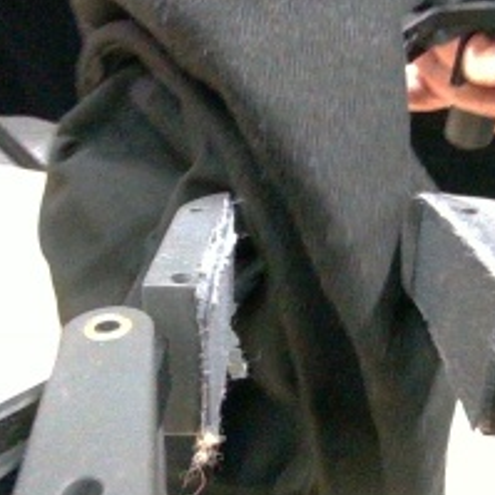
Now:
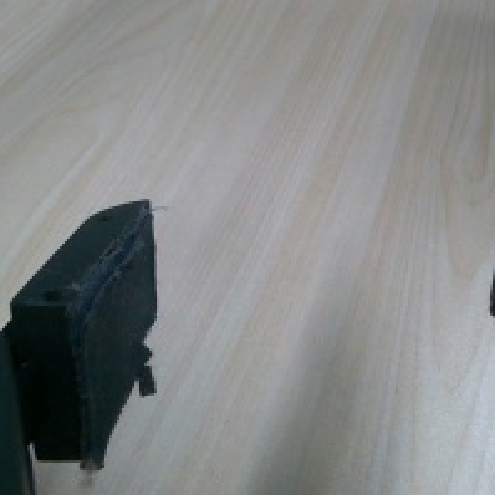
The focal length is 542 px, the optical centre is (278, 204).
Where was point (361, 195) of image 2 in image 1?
out of view
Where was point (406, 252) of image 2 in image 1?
out of view
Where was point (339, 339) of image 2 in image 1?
out of view
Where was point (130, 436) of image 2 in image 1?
out of view
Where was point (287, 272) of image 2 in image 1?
out of view
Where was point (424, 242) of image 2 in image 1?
out of view
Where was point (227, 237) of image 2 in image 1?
out of view
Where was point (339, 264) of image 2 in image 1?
out of view
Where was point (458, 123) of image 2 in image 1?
out of view
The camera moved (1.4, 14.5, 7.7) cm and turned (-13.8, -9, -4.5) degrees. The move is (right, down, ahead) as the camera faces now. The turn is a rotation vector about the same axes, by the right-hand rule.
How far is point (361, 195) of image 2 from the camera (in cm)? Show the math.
Match in image 1: out of view, so can't triangulate
Depth by eye ≈ 22.1 cm
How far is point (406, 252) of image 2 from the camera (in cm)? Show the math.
Match in image 1: out of view, so can't triangulate
Depth by eye ≈ 20.4 cm
